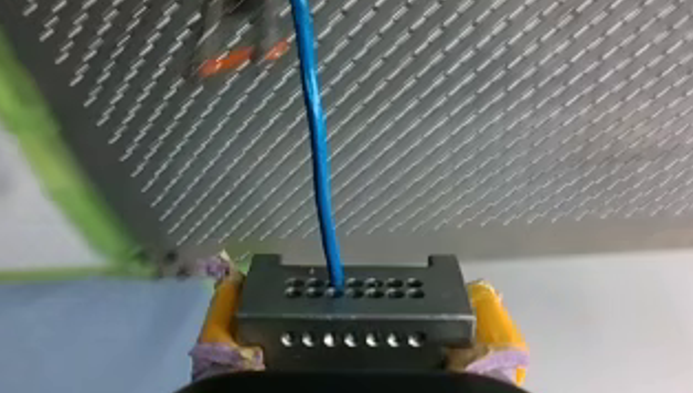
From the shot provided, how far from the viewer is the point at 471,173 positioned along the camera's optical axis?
0.531 m

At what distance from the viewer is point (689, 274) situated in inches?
41.66

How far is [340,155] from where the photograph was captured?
0.521 metres

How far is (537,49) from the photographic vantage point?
43.4 cm

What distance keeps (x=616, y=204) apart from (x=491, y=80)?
0.185 meters

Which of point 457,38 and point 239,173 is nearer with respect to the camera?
point 457,38

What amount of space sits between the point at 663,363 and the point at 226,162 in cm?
78.2

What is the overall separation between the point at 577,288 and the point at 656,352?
0.483 feet

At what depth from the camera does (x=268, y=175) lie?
0.543m

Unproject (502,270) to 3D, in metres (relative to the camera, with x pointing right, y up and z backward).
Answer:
(0.153, -0.073, -0.652)

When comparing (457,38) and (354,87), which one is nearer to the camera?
(457,38)

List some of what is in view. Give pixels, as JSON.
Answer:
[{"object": "connector", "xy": [352, 303]}]

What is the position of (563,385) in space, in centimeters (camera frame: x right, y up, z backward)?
(32.6, -28.3, -99.6)

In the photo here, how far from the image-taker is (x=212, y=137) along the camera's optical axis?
50.9 centimetres

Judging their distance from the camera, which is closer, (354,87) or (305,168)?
(354,87)

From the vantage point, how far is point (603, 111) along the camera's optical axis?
476mm

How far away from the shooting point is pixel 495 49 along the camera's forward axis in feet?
1.427

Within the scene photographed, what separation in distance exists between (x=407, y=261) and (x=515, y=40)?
0.268m
